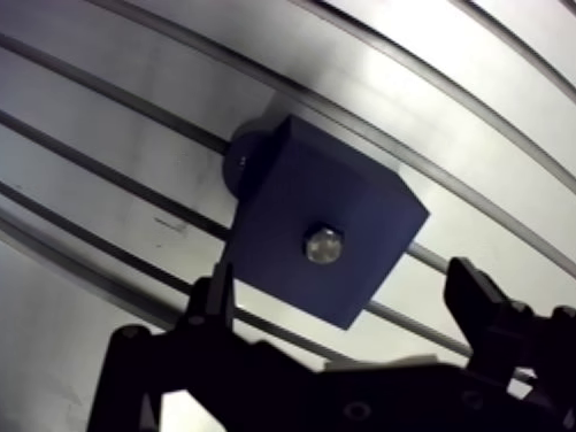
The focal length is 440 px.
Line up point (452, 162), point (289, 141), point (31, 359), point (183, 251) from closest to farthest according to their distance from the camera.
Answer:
point (289, 141), point (452, 162), point (183, 251), point (31, 359)

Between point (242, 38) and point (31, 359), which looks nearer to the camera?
point (242, 38)

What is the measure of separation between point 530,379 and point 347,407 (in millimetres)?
343

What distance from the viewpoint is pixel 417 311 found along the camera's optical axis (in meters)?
0.30

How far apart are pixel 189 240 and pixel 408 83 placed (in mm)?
169

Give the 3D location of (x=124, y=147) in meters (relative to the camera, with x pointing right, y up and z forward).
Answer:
(-0.101, 0.043, 0.259)

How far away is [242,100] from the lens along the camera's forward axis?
24.9 centimetres

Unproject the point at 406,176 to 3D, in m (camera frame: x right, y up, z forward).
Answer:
(0.073, 0.024, 0.265)

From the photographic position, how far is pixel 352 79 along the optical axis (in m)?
0.24

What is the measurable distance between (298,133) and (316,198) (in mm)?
31

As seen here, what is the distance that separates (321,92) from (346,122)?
25 millimetres

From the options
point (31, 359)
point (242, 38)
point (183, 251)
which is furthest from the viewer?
point (31, 359)

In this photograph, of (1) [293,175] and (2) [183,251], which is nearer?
(1) [293,175]

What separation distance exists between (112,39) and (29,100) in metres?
0.07

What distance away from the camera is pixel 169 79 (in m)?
0.24

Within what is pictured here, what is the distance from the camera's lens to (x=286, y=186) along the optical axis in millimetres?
194

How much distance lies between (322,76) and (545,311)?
0.813 feet

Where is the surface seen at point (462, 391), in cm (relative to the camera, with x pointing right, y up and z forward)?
(3.8, -3.7, 8.4)

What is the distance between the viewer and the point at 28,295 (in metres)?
0.28

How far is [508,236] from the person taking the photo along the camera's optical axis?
0.28 metres

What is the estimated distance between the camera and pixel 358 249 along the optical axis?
205 mm

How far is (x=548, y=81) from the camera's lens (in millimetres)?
240

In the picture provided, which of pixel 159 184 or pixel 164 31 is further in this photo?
pixel 159 184
